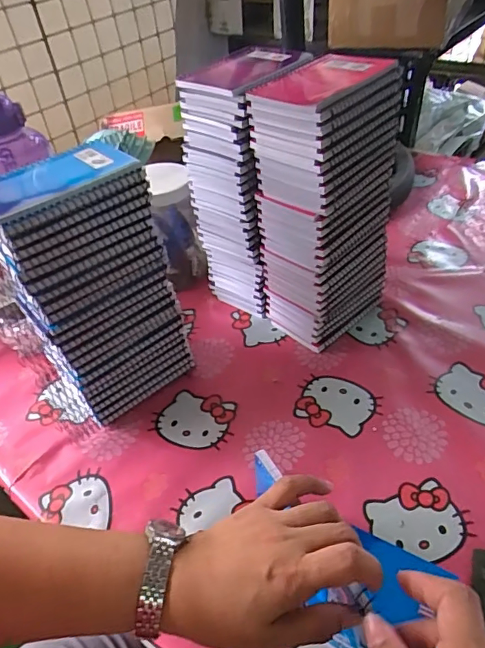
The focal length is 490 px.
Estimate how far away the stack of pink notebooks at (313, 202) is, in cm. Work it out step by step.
Edges: (324, 54), (322, 350)
Actual span: about 33.5 cm
Span in the image = sqrt((324 - 322)^2 + (350 - 54)^2) = 296 px
Depth = focal length * actual span / span in the image = 490 * 33.5 / 296 = 55.5 cm
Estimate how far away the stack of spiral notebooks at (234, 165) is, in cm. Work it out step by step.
Edges: (262, 47), (217, 297)
Actual span: about 31.7 cm
Span in the image = sqrt((262 - 217)^2 + (297 - 47)^2) = 254 px
Depth = focal length * actual span / span in the image = 490 * 31.7 / 254 = 61.2 cm
